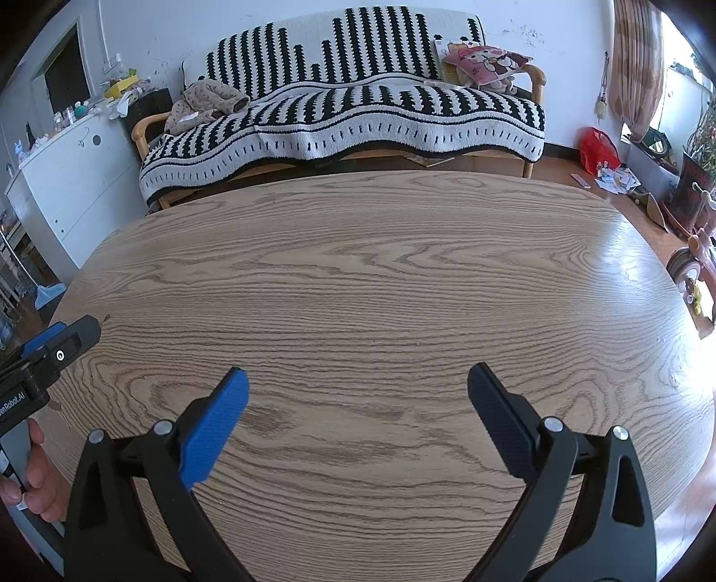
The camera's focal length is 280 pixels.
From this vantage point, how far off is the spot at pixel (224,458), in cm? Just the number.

17.0

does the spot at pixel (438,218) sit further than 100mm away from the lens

Yes

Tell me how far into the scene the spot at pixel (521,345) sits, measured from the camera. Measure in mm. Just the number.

206

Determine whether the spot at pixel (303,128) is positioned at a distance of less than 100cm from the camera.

Yes

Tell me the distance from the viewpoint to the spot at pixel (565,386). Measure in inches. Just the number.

6.9

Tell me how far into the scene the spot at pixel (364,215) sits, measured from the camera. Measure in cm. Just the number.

34.0

